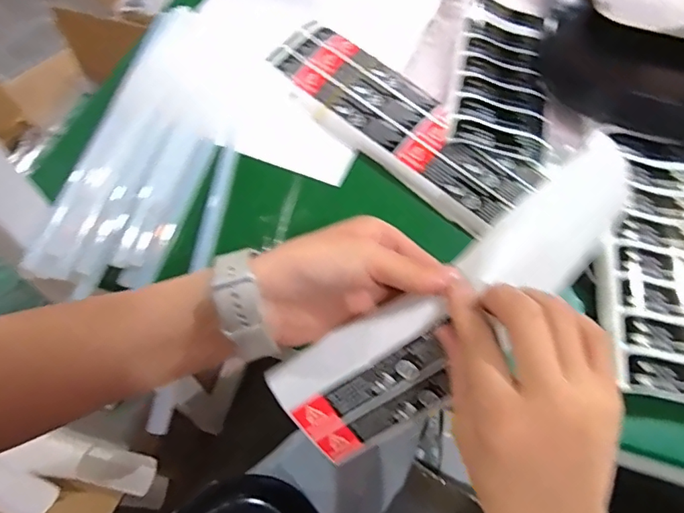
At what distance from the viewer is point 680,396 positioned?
33.0 centimetres

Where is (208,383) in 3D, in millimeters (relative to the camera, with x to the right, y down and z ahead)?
(-265, 254, 1054)

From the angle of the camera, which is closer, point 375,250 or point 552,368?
point 552,368

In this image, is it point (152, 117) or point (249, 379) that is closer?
point (152, 117)

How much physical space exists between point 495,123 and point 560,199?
17.1 cm

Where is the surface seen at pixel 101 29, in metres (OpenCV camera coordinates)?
(-0.479, -0.453, 1.068)

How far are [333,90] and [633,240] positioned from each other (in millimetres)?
275

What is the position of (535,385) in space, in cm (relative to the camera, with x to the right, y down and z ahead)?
(8.6, 5.7, 22.6)

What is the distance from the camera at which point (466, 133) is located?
42.3 centimetres

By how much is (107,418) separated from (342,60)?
0.627m

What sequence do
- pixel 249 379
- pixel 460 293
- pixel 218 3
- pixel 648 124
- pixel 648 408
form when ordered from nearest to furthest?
1. pixel 460 293
2. pixel 648 408
3. pixel 648 124
4. pixel 218 3
5. pixel 249 379

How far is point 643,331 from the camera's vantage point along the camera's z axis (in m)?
0.350

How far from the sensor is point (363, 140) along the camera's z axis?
445mm

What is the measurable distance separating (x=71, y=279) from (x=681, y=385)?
42.1 cm

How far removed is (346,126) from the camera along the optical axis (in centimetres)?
45.0

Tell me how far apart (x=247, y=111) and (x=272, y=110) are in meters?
0.022

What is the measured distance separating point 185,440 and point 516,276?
0.900 metres

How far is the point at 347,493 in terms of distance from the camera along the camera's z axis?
0.526 metres

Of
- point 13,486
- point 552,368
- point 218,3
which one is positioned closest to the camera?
point 552,368

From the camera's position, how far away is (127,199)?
16.05 inches

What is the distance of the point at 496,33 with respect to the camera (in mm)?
494

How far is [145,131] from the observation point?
1.424ft

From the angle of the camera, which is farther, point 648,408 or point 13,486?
point 13,486
